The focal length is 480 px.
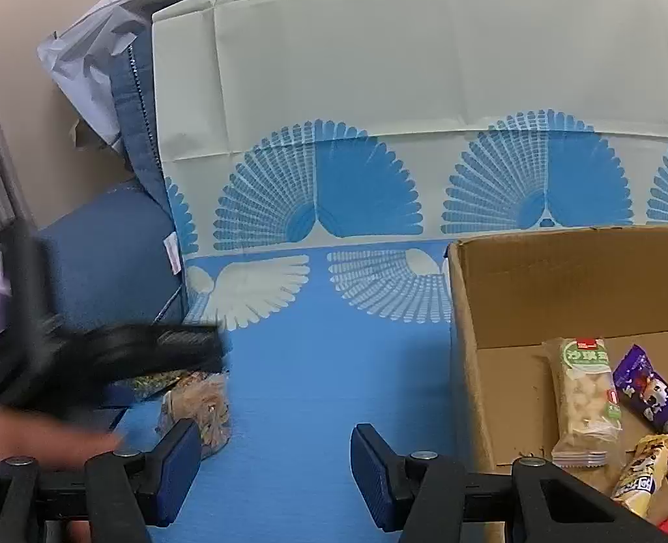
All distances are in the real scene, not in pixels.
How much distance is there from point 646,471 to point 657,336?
18.6cm

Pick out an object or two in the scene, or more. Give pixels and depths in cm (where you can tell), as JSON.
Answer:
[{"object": "cardboard box", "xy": [588, 279], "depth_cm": 35.8}, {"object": "brown snack bag", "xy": [203, 409]}, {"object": "cloth", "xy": [301, 377], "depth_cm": 45.4}]

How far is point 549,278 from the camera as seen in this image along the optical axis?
0.363 metres

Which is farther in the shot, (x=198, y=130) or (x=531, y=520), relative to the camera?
(x=198, y=130)

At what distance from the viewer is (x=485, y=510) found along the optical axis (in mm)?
83

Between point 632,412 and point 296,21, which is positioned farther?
point 296,21

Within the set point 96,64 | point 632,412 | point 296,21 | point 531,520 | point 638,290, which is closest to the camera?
point 531,520

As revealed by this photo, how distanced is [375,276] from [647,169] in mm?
412

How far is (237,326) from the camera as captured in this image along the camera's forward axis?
563 millimetres

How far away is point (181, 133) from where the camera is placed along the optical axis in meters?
0.610

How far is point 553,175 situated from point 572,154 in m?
0.040

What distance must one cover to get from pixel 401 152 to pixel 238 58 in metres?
0.245

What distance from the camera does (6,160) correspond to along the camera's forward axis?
85.2cm

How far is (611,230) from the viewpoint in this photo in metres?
0.337

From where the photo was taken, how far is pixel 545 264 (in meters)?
0.359

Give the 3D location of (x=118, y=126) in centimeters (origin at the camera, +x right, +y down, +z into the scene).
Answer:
(-31.1, -22.1, 65.0)

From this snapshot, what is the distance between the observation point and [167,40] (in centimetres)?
60.0

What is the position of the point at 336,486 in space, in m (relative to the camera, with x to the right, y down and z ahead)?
(0.005, 0.153, 0.326)
